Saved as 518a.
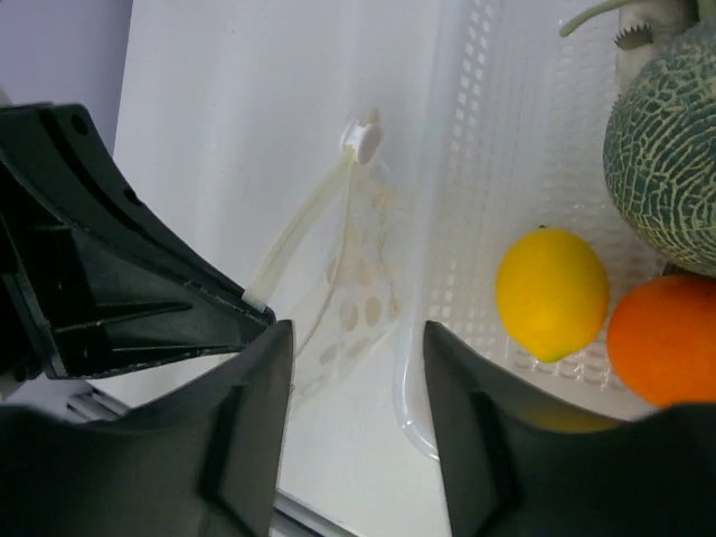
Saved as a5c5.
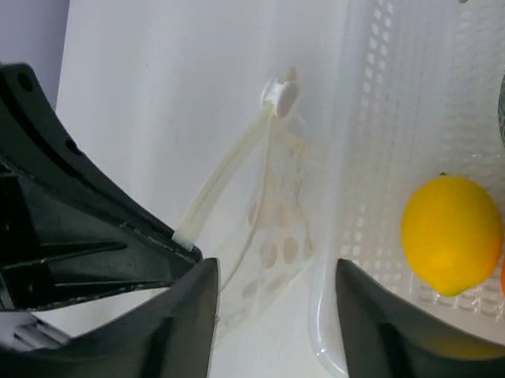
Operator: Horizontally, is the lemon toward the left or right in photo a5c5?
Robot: Right
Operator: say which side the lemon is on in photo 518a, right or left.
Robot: Right
